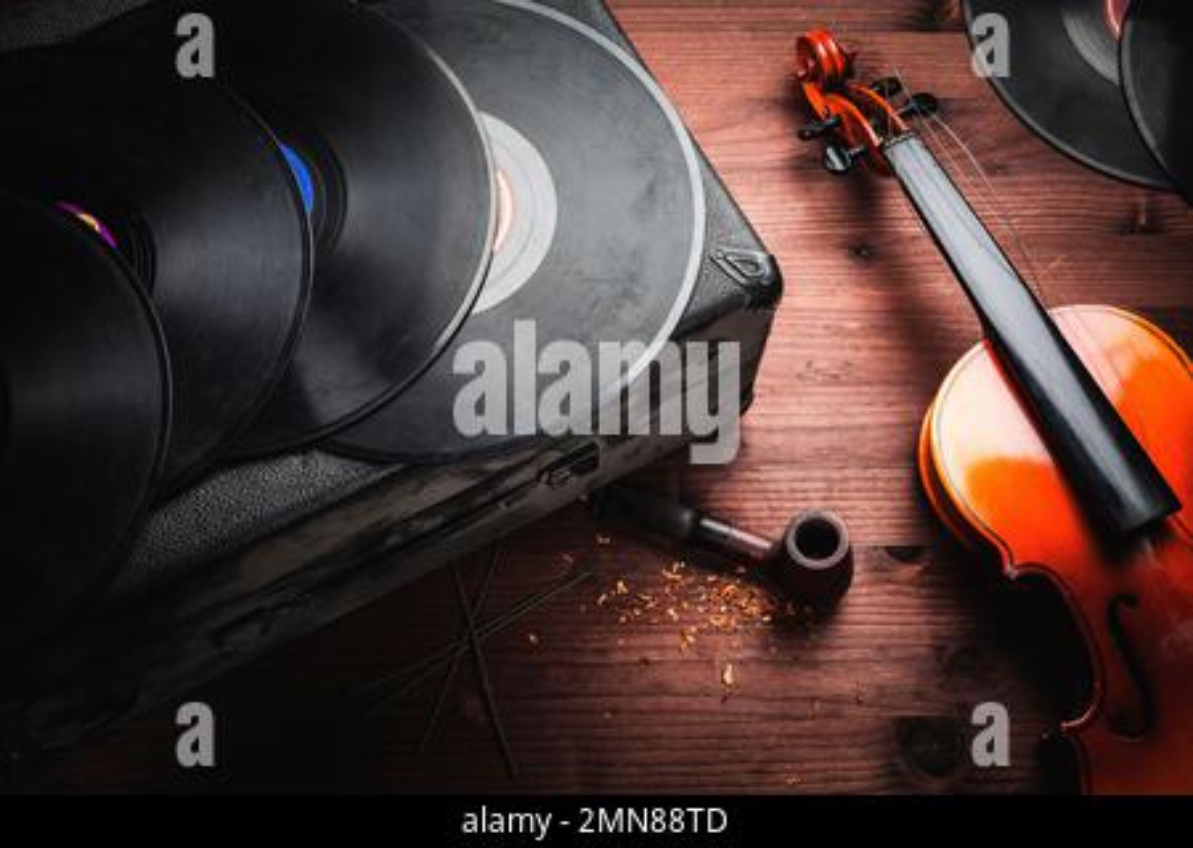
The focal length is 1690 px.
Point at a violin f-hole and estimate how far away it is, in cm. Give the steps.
Location: (1141, 698)
Opposite edges: (1120, 594), (1136, 738)
Size in pixels = √((1136 − 1120)² + (738 − 594)²) = 145 px
Actual size ≈ 7.7 cm
Depth = focal length × actual size / size in pixels = 1690 × 7.7 / 145 = 89.7 cm
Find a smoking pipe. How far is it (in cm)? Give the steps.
Location: (775, 560)
Opposite edges: (595, 499), (852, 573)
Size in pixels = √((852 − 595)² + (573 − 499)²) = 267 px
Actual size ≈ 15.4 cm
Depth = focal length × actual size / size in pixels = 1690 × 15.4 / 267 = 97.5 cm
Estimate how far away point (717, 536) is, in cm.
99.6
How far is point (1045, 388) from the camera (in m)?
0.939
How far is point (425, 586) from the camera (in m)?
1.013
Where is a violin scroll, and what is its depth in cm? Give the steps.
Location: (849, 104)
Opposite edges: (799, 41), (889, 170)
Size in pixels = √((889 − 799)² + (170 − 41)²) = 157 px
Actual size ≈ 9.5 cm
Depth = focal length × actual size / size in pixels = 1690 × 9.5 / 157 = 102.3 cm
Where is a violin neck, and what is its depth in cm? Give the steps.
Location: (1037, 359)
Opposite edges: (900, 141), (1143, 528)
Size in pixels = √((1143 − 900)² + (528 − 141)²) = 457 px
Actual size ≈ 25.4 cm
Depth = focal length × actual size / size in pixels = 1690 × 25.4 / 457 = 93.9 cm
